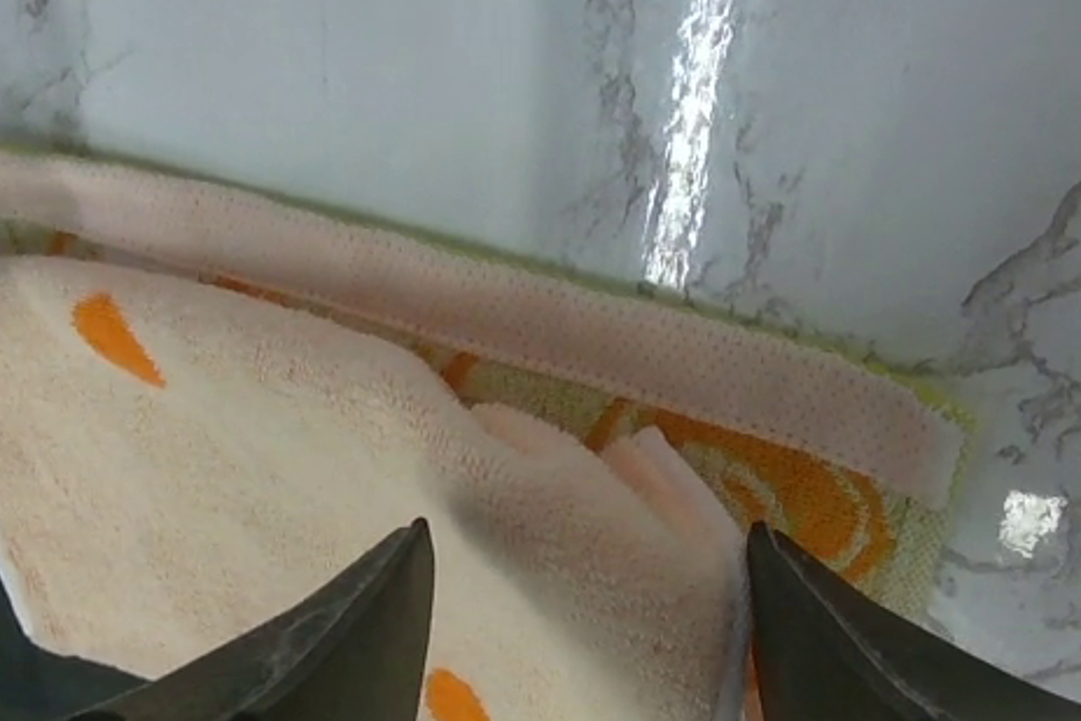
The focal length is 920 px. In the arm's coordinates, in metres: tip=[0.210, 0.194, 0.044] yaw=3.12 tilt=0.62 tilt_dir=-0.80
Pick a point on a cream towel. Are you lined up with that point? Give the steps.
Cream towel: pixel (169, 453)
Going straight down, the gripper lands at: (593, 542)
Gap right in the picture ≈ -0.125 m
Gap up in the picture ≈ -0.019 m (measured parallel to the ground, though from here the point appears above the landing spot)
Picture right, in the arm's axes = (cos(yaw), sin(yaw)) = (cos(3.12), sin(3.12)) = (-1.000, 0.022)
Picture up, in the arm's axes = (-sin(yaw), cos(yaw)) = (-0.022, -1.000)
Move = gap right * picture right + gap up * picture up = -0.125 * (-1.000, 0.022) + (-0.019) * (-0.022, -1.000) = (0.125, 0.016) m
New position = tip + move = (0.210, 0.194) + (0.125, 0.016) = (0.335, 0.210) m
Distance to move = sqrt(0.125^2 + 0.016^2) = 0.126 m
Lined up (within 0.02 m)? 0.126 >= 0.02, so no
